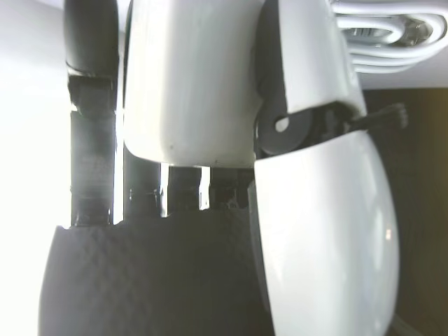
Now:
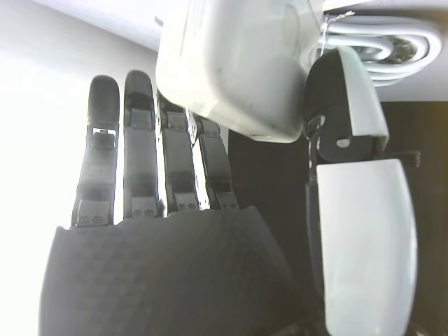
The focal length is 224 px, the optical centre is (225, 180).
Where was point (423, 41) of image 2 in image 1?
[439, 20]
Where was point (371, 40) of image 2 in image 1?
[380, 21]
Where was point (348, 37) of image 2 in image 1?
[355, 18]
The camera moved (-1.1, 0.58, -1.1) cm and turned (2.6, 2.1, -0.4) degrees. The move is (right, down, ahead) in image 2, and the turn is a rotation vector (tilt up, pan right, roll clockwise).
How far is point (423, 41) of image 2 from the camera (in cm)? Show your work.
Match in image 1: (439, 20)
Lens distortion: too large to triangulate
Depth by eye ≈ 17.7 cm
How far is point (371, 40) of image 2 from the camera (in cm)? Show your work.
Match in image 1: (380, 21)
Lens distortion: too large to triangulate
Depth by eye ≈ 17.6 cm
